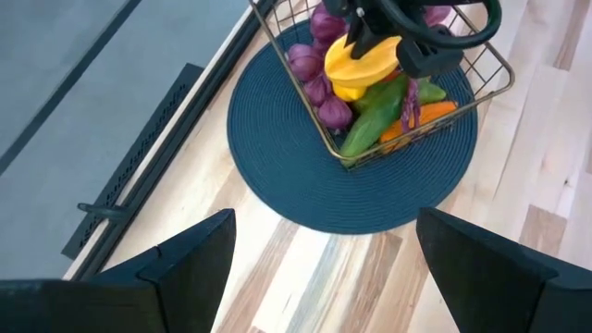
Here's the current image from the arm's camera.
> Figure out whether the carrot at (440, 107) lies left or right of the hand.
right
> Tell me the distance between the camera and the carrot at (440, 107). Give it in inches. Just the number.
16.0
